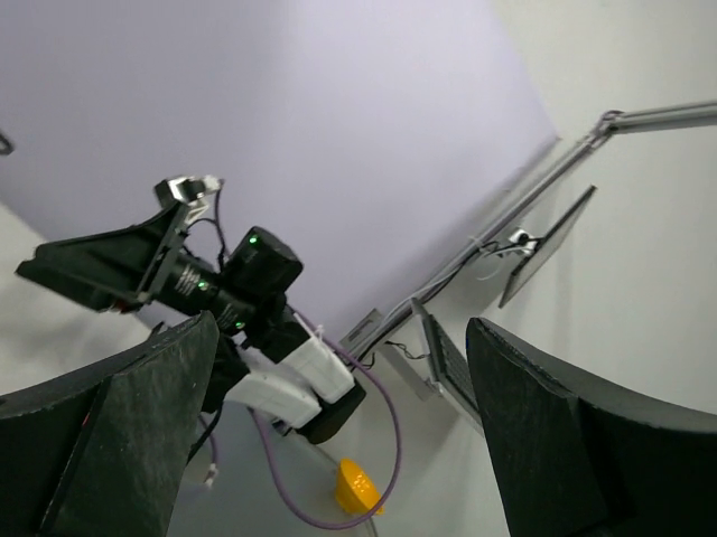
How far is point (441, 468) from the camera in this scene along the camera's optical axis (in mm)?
1157

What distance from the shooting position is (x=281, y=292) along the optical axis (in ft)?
1.659

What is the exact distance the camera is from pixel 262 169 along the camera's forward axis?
2.564 feet

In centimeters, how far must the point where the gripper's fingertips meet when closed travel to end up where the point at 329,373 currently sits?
44.9

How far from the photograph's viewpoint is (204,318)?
0.143 meters

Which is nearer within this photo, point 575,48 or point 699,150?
point 575,48

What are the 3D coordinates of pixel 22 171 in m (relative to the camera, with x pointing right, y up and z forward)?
(-0.525, 0.157, 0.682)

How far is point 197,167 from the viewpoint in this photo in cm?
75.0

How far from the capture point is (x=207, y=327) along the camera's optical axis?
0.473ft

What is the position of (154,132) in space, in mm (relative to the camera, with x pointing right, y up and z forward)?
(-335, 229, 718)

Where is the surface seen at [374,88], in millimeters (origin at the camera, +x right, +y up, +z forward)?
(33, 337, 807)

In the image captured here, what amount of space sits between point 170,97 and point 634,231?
1.104m

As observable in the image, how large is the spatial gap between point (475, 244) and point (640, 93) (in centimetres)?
57.9

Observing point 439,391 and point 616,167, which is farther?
point 616,167

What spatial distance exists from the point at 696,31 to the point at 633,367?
0.863 m

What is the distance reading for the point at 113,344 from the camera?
62.4cm

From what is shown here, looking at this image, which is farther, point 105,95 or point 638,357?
point 638,357

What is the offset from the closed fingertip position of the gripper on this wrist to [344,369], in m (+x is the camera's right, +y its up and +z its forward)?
(-0.011, -0.118, 0.456)

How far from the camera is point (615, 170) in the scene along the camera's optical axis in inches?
41.16

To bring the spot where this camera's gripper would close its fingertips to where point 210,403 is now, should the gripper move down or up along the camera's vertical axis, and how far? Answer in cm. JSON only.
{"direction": "down", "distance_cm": 13.6}

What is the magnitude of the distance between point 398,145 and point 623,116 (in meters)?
0.448

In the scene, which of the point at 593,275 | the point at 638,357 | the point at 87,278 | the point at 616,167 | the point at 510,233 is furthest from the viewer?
the point at 638,357

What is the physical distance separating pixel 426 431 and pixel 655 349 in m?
0.709

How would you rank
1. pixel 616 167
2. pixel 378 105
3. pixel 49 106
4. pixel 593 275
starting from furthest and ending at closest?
pixel 593 275 → pixel 616 167 → pixel 378 105 → pixel 49 106

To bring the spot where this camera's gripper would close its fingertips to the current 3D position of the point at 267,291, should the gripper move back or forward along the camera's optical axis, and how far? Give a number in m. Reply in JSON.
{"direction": "forward", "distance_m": 0.339}

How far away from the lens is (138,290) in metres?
0.377

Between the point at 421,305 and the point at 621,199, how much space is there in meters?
0.640
